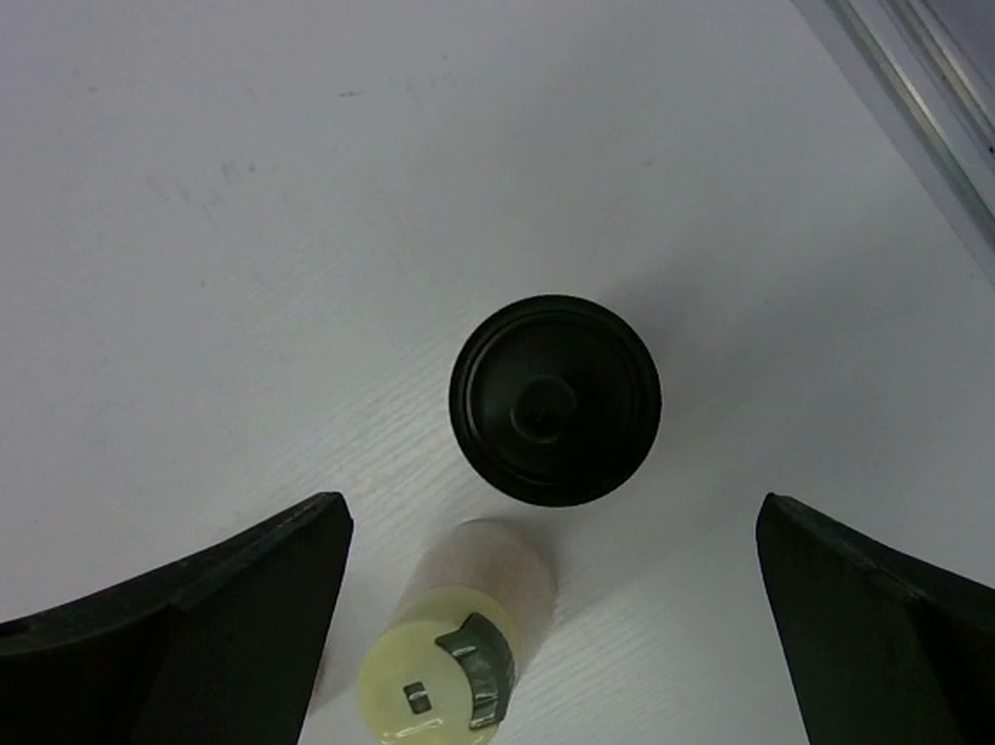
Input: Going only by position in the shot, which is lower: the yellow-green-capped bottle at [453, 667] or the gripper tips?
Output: In the shot, the yellow-green-capped bottle at [453, 667] appears lower than the gripper tips.
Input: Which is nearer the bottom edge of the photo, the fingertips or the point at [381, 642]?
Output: The point at [381, 642] is nearer the bottom of the photo than the fingertips.
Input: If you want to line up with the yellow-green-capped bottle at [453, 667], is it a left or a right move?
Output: Hmm, left.
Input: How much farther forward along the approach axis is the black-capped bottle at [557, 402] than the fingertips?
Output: Still 4.0 centimetres.
